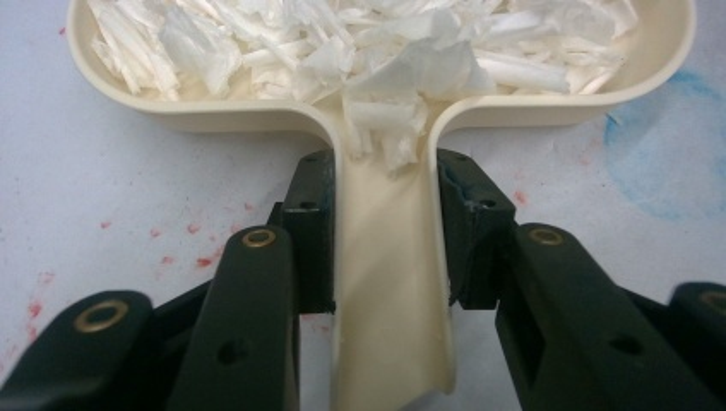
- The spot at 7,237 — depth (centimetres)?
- approx. 12.2 cm
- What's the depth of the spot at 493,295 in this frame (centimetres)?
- approx. 8.2 cm
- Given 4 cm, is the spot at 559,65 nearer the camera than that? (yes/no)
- no
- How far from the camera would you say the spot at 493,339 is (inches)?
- approx. 4.3 in
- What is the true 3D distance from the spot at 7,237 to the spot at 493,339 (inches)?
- approx. 6.3 in
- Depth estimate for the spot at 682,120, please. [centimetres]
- approx. 11.8 cm
